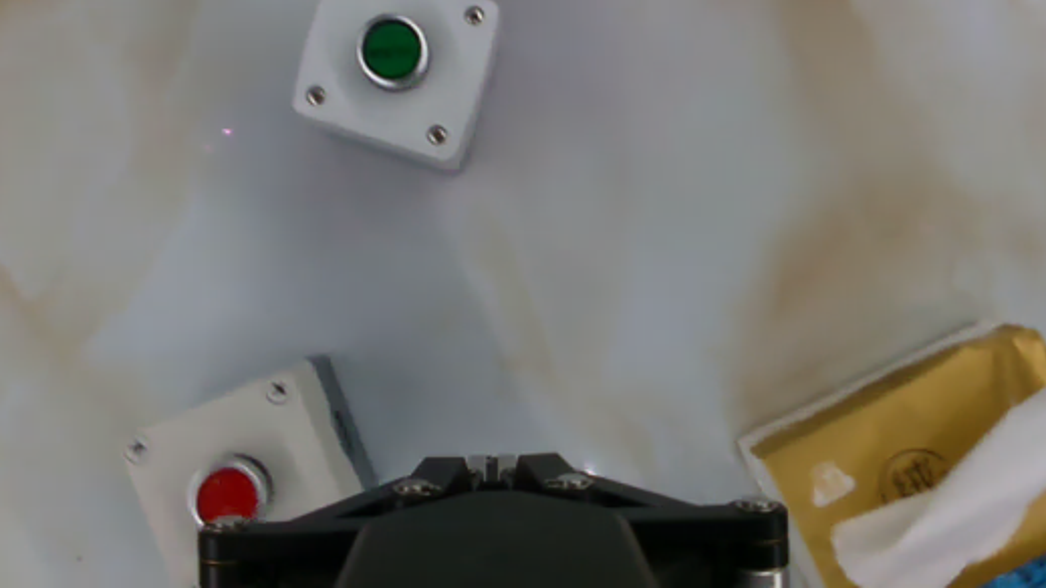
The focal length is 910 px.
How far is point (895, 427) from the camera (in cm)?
39.8
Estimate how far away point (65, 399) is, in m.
0.446
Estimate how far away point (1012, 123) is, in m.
0.452
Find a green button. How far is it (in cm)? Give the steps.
Position in the image: (391, 51)
Edges: (393, 17), (393, 87)
Size in the image = 87 - 17 = 70 px
Real size: about 2.8 cm
Distance = focal length * real size / size in the image = 910 * 2.8 / 70 = 36.4 cm
